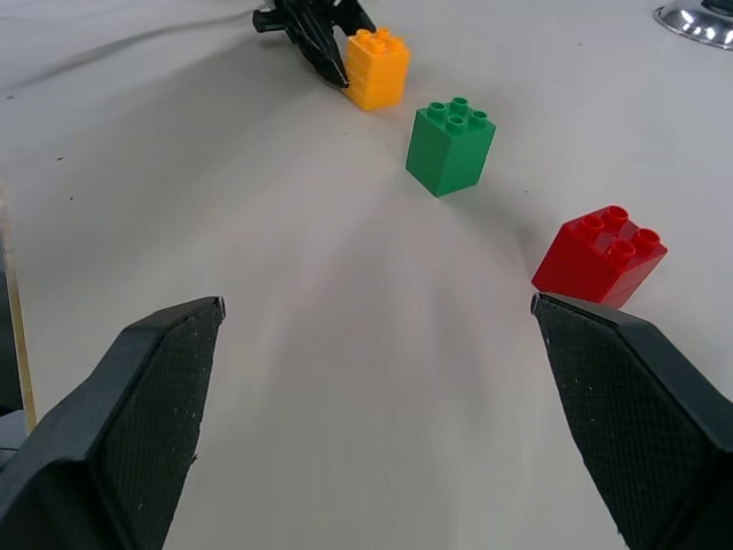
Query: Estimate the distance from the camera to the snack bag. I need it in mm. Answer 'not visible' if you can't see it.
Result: not visible
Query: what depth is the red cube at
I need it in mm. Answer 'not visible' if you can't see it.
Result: 180 mm
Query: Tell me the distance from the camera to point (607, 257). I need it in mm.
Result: 179 mm
